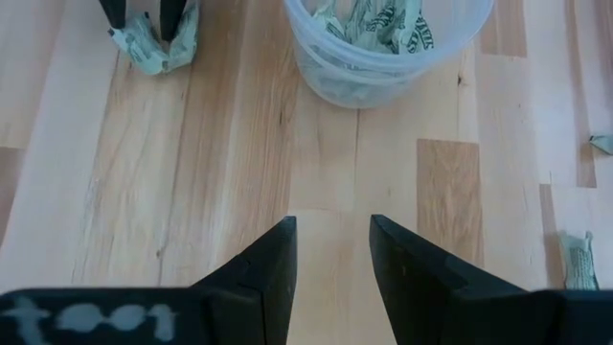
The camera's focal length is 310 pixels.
<question>I need to know whether the sachets near [153, 48] is less than 0.4 meters from the hand's fingertips. (Y/N)</question>
<answer>Y.</answer>
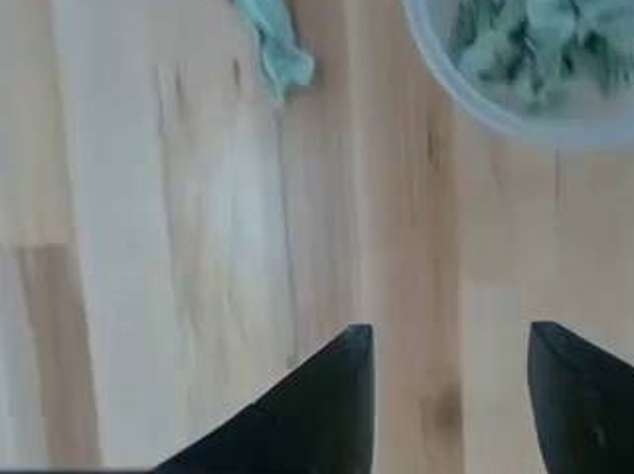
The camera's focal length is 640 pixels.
<question>I need to know whether the loose sachet is less than 0.4 meters from the hand's fingertips. (Y/N)</question>
<answer>Y.</answer>
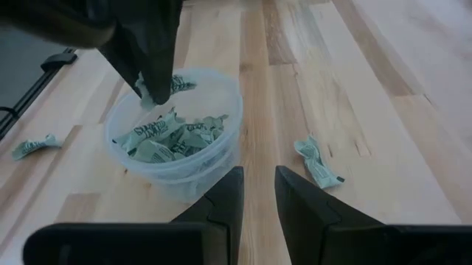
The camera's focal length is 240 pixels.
<question>I need to know whether the cup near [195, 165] is less than 0.03 meters from the hand's fingertips. (Y/N)</question>
<answer>N.</answer>
